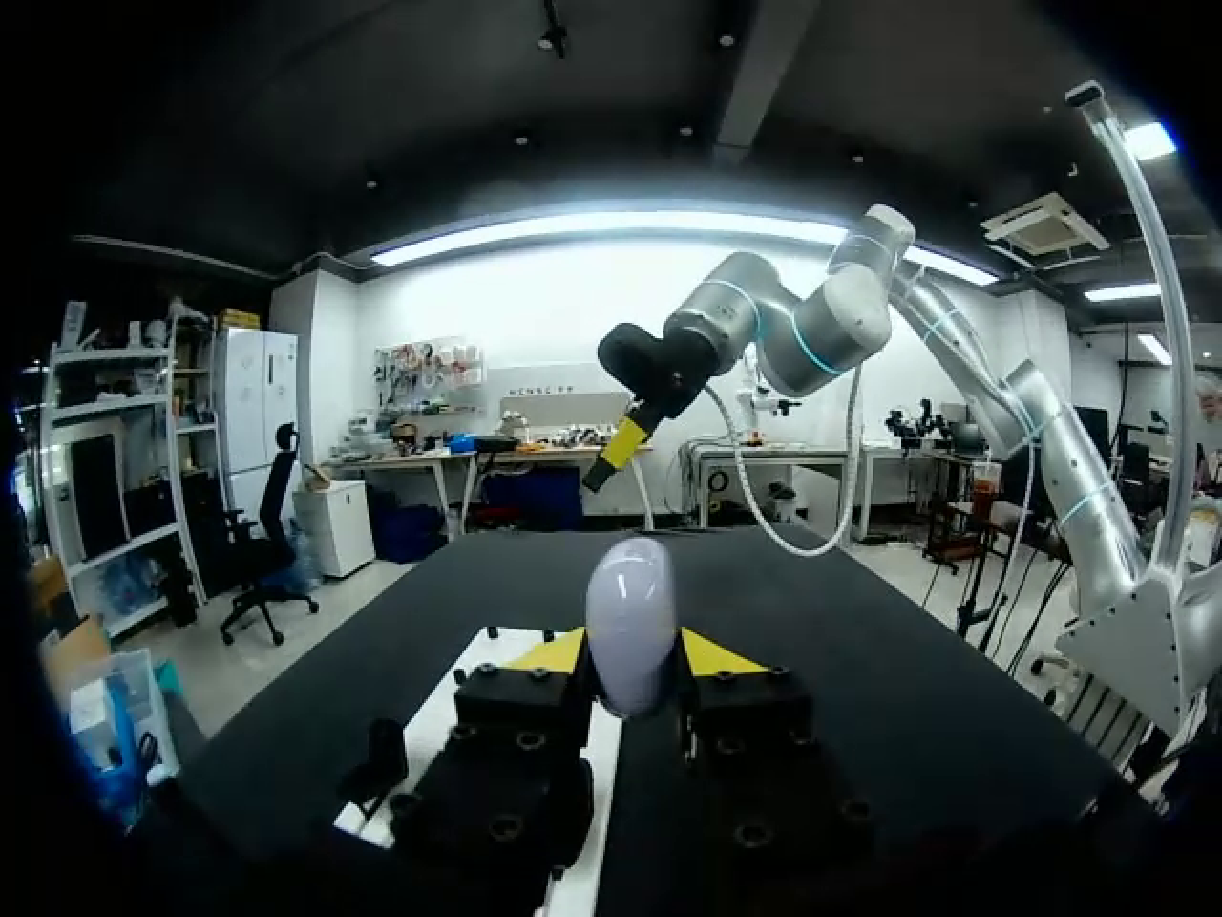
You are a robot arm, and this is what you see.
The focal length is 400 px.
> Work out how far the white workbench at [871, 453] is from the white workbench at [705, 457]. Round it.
Estimated: 133 centimeters.
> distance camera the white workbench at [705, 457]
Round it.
It's 243 centimeters away.
